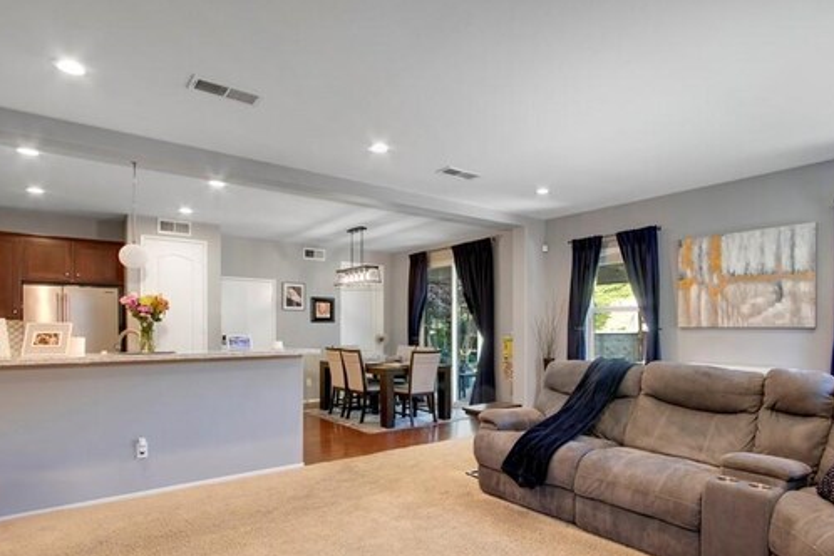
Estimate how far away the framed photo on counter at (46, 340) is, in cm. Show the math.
Endpoints: (22, 340), (70, 340)
Real span ≈ 33.7 cm
Span in pixels = 70 - 22 = 48 px
Focal length ≈ 520 px
Depth = focal length · real span / span in pixels = 520 · 33.7 / 48 = 365.1 cm
